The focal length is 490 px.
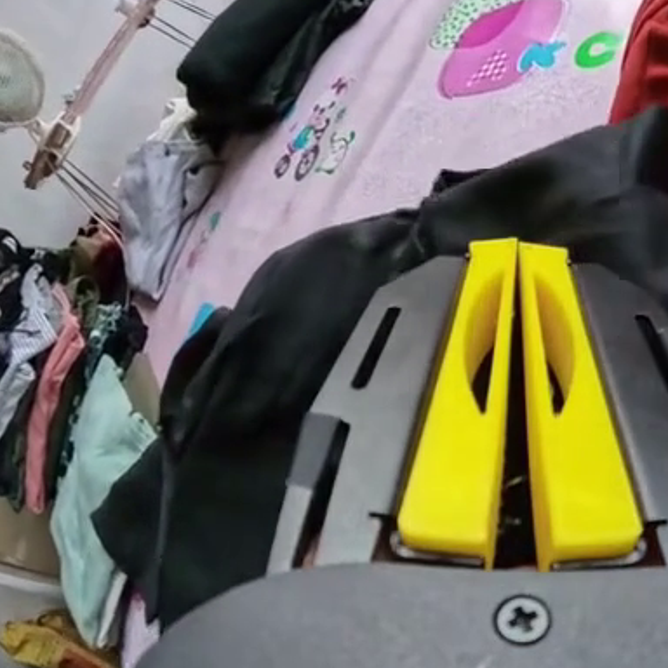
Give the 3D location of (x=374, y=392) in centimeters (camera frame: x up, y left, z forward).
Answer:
(-0.9, -0.6, 8.1)

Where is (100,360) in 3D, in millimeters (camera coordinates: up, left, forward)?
(-66, 468, 962)

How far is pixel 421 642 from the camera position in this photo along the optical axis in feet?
0.16

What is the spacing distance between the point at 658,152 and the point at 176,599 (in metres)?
0.56

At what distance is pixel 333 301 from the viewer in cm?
38.8

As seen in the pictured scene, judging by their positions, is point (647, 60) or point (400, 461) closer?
point (400, 461)

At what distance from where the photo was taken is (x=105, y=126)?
1728 millimetres

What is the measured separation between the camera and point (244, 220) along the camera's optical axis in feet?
2.55

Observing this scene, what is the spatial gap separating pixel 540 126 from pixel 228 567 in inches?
18.31

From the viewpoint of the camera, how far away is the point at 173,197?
3.448 ft

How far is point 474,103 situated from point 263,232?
37.3cm

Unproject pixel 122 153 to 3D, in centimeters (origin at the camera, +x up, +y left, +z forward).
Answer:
(63.0, 84.6, 177.8)

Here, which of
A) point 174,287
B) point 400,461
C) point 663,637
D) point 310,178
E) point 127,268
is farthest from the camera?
point 127,268

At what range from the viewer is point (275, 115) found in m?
0.83

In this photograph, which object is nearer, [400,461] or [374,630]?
[374,630]

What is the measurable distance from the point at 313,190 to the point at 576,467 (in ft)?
1.91

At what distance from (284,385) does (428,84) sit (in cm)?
34.6

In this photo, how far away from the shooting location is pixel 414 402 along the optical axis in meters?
0.08

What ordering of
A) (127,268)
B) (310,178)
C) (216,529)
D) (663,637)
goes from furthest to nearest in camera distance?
(127,268) > (310,178) > (216,529) > (663,637)

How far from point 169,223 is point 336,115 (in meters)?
0.54

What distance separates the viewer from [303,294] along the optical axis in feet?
1.32

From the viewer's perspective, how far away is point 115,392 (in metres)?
0.84

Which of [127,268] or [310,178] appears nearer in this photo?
[310,178]
